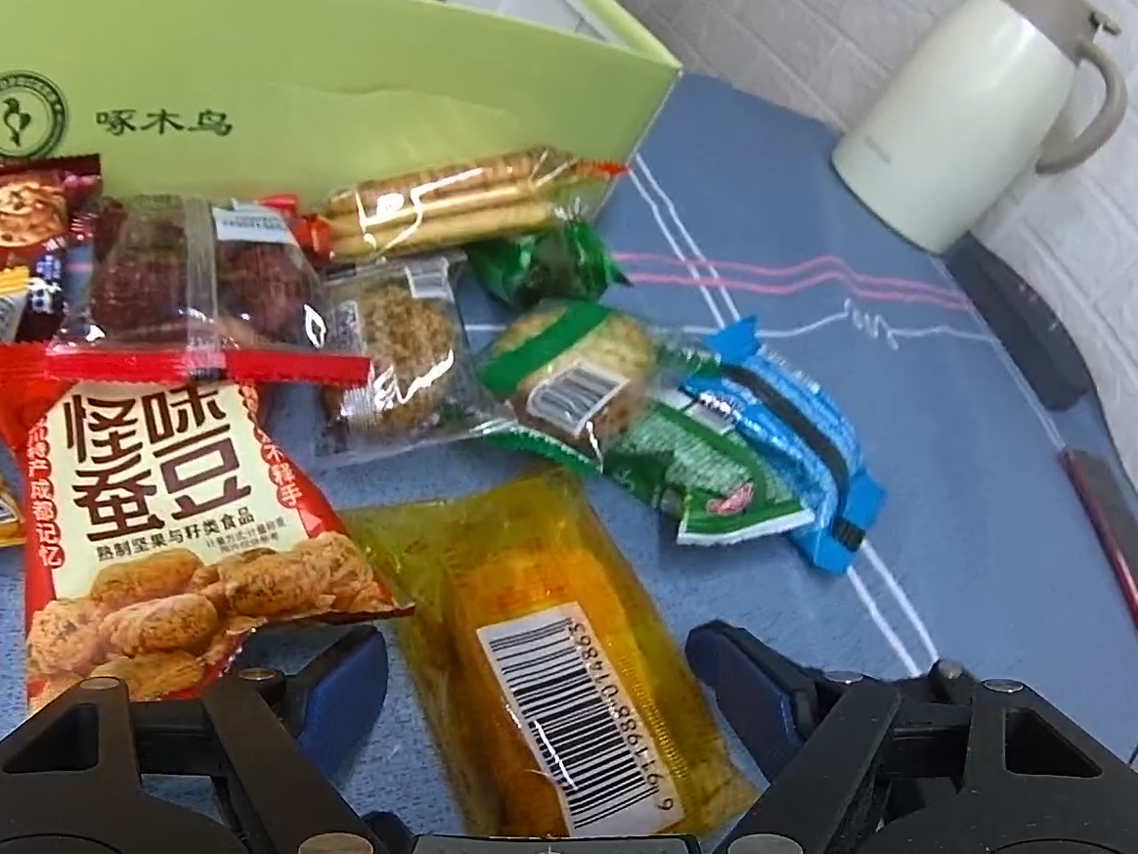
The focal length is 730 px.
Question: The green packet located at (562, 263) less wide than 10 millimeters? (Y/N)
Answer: N

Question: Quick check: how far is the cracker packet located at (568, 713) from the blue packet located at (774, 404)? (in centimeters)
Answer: Approx. 15.4 centimeters

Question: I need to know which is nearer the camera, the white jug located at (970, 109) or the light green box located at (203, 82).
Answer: The light green box

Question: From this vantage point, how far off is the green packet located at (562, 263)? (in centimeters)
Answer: Approx. 23.9 centimeters

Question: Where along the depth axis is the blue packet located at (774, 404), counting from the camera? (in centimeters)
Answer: Approx. 25.4 centimeters

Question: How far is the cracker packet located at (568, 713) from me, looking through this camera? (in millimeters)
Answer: Approx. 141 millimeters

